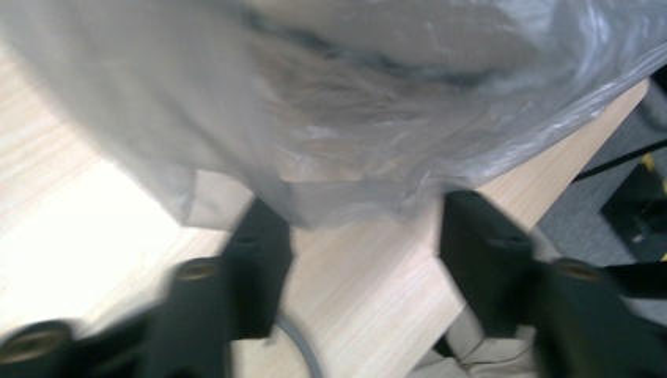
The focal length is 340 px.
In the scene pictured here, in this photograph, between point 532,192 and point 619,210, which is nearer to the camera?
point 532,192

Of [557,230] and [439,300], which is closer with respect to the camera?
[439,300]

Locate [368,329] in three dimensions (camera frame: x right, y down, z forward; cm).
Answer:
(3.4, 13.1, 31.4)

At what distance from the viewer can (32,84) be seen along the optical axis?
0.888 feet

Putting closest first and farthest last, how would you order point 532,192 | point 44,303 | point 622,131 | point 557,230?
point 44,303
point 532,192
point 557,230
point 622,131

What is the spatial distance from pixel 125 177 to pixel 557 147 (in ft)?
1.48

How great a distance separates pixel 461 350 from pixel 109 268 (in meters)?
0.42

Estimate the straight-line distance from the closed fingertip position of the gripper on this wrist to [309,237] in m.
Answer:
0.20

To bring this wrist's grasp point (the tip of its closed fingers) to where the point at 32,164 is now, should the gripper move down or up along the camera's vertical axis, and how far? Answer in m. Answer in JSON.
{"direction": "up", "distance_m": 0.025}

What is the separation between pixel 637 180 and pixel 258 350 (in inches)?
58.14

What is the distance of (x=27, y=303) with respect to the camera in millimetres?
254

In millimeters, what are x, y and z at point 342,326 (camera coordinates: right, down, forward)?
(9, 126, 309)

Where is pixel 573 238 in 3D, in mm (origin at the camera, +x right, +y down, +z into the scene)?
(792, 165, 1109)

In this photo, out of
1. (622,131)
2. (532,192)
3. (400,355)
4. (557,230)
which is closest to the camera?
(400,355)

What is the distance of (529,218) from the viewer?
37.0 cm

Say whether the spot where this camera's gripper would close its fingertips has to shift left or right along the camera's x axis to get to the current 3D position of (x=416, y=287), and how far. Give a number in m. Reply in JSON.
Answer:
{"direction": "right", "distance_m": 0.071}

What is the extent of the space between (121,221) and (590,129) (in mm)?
512

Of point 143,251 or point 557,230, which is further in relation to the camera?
point 557,230

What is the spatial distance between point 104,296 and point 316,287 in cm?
17.1

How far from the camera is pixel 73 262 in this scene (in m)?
0.26

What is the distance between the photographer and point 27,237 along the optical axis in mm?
258

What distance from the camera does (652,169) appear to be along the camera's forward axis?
1.22 metres

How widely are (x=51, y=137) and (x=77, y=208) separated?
0.06m

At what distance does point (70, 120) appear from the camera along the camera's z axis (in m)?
0.27

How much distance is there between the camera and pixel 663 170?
4.036 feet

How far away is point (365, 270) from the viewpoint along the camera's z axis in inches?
12.59

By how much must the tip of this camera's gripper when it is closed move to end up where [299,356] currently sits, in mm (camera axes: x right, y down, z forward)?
(-39, 140, 184)
